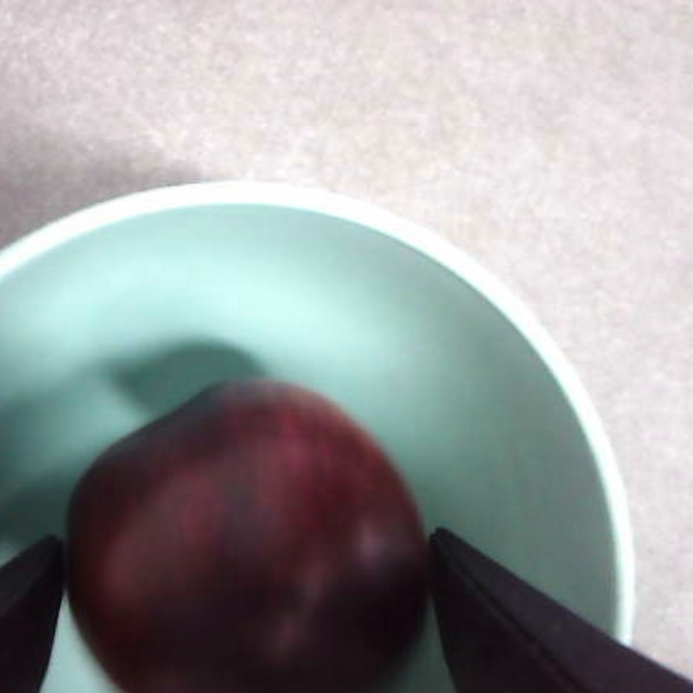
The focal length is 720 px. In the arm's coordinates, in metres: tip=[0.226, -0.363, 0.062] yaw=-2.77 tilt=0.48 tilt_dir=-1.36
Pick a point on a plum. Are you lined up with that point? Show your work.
Plum: pixel (247, 554)
Spot straight below the gripper: (255, 553)
Error right in the image ≈ -0.003 m
Error up in the image ≈ 0.003 m
Image right, in the arm's axes = (cos(yaw), sin(yaw)) = (cos(-2.77), sin(-2.77)) = (-0.932, -0.363)
Image up, in the arm's axes = (-sin(yaw), cos(yaw)) = (0.363, -0.932)
Move = error right × image right + error up × image up = -0.003 × (-0.932, -0.363) + 0.003 × (0.363, -0.932) = (0.004, -0.002) m
Target = tip + move = (0.226, -0.363) + (0.004, -0.002) = (0.230, -0.365) m
Distance to move = √(0.004² + (-0.002)²) = 0.004 m
Lined up (within 0.02 m)? 0.004 < 0.02, so yes
